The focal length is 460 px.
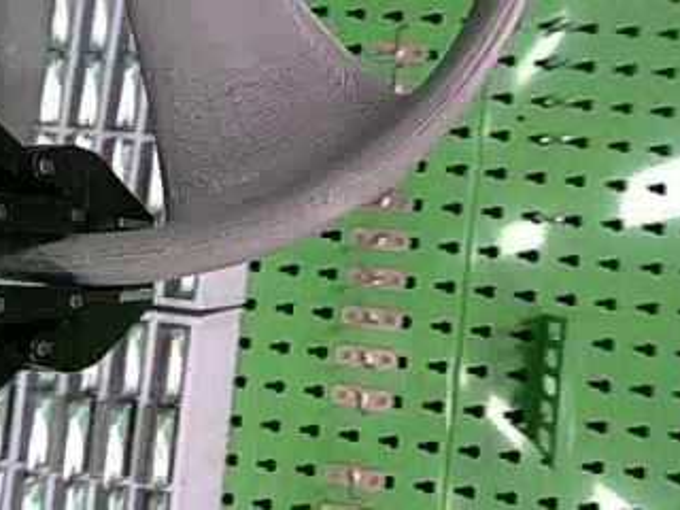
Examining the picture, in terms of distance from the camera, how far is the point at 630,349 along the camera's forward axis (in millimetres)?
558

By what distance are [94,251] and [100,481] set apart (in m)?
0.416

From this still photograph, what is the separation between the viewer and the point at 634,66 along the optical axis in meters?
0.584

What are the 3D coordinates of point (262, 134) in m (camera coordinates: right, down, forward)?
(-0.023, -0.036, 0.137)

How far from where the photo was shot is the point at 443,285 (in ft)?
1.945

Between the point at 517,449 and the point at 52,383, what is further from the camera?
the point at 517,449

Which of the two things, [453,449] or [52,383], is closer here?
[52,383]

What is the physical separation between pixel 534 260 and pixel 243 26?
53.7cm

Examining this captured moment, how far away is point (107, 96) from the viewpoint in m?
0.464

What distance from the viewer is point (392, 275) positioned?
582 millimetres

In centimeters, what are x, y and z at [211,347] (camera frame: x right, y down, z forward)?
(-13.6, 9.8, 48.5)

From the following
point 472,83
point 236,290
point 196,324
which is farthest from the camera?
point 236,290

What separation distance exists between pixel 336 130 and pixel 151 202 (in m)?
0.358

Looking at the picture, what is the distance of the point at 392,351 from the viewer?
1.890ft

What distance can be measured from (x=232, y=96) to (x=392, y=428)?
0.518m

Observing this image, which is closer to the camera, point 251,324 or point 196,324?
point 196,324

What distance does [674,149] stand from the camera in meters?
0.571

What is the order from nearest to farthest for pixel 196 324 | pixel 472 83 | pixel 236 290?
pixel 472 83, pixel 196 324, pixel 236 290

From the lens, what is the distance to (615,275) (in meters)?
0.565

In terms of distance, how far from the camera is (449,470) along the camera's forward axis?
1.846ft

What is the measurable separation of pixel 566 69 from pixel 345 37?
0.288 meters

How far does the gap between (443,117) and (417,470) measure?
1.767ft

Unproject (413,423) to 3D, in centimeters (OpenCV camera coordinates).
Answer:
(9.1, 21.1, 57.0)
